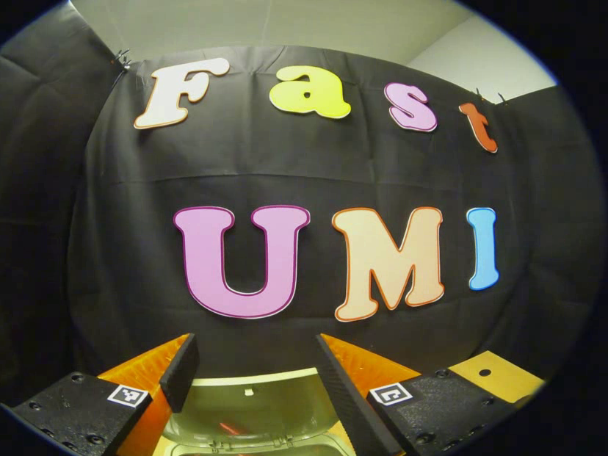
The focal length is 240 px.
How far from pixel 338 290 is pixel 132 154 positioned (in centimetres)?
68.3

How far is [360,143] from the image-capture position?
59.5 centimetres

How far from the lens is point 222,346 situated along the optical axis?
20.63 inches

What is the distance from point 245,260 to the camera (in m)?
0.528

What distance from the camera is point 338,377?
92 millimetres

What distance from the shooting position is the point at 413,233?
59.0 centimetres

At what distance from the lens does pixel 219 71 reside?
0.538 metres

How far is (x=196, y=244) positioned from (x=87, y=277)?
0.368m

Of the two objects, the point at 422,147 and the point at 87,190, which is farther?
the point at 422,147

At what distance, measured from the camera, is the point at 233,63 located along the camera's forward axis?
21.70 inches

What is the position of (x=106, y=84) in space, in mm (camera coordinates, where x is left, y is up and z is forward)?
(605, 560, 414)

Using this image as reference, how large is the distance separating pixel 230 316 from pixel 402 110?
2.825 ft

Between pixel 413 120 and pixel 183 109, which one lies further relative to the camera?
pixel 413 120

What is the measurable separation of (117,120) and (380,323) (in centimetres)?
102.2

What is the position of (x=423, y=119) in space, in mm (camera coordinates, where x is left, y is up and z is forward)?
(-423, 407, 639)

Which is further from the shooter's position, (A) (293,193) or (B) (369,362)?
(A) (293,193)

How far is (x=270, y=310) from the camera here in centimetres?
53.0

